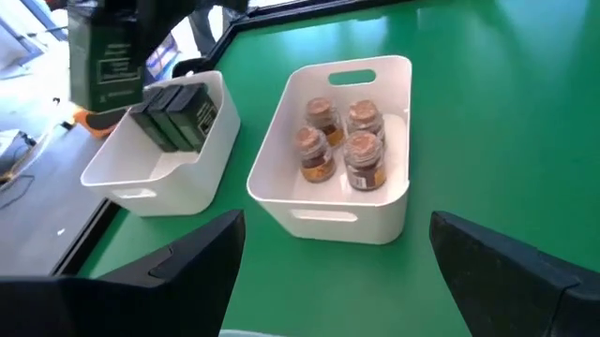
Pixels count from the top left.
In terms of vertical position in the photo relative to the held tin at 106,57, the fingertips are further down.
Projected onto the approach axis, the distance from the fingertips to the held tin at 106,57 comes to 17.5 centimetres.
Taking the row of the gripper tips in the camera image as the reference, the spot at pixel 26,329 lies below it.
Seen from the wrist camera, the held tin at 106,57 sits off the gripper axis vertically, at 6.0 centimetres up.
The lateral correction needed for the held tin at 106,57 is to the left.
